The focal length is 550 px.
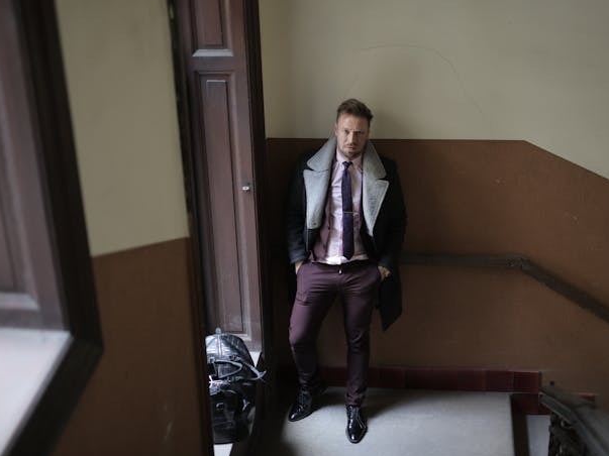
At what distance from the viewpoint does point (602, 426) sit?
5.40ft

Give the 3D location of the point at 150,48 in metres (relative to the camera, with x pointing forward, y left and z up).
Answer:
(1.33, 0.37, 0.44)

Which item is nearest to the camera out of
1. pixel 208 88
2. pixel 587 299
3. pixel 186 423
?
pixel 186 423

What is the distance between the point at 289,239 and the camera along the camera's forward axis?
103 inches

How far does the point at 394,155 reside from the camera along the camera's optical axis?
9.02ft

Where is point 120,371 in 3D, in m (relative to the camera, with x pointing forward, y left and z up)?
(1.25, 0.42, -0.33)

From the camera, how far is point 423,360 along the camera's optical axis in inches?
120

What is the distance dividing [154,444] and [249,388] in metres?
0.90

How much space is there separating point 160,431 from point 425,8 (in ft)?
7.06

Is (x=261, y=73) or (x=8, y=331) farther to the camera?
(x=261, y=73)

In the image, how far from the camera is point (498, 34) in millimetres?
2577

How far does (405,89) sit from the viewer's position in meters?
2.67

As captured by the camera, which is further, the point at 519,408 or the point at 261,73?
the point at 519,408

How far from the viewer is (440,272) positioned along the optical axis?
2893 mm

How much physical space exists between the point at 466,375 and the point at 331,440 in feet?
2.83

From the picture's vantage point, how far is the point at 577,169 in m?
2.70

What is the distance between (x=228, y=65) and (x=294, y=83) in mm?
471

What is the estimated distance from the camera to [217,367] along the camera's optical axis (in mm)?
2320

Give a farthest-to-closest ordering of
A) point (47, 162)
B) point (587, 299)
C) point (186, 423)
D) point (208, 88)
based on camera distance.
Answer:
point (587, 299) > point (208, 88) > point (186, 423) > point (47, 162)

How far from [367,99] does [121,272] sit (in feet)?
5.87

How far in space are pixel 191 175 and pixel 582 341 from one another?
7.77 feet

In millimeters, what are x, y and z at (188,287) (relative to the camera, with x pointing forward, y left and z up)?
(1575, 333, -169)

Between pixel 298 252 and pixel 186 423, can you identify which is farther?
pixel 298 252
